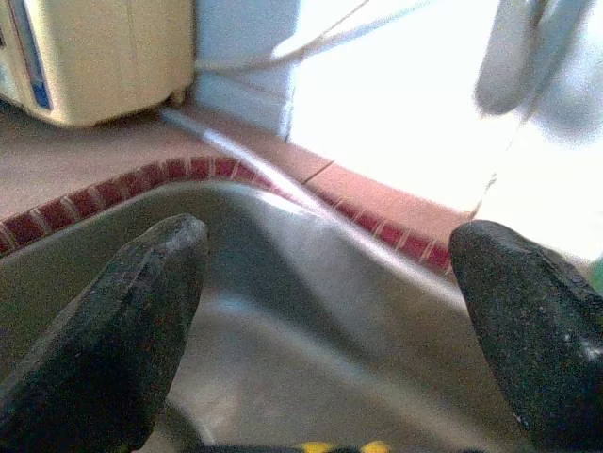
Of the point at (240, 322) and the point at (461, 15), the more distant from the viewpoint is the point at (240, 322).
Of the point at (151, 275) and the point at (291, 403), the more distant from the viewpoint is the point at (291, 403).
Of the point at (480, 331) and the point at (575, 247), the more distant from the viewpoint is the point at (575, 247).
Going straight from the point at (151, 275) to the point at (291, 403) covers 11 inches.
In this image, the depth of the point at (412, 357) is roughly 12 inches.
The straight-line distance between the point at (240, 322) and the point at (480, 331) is 12 inches.
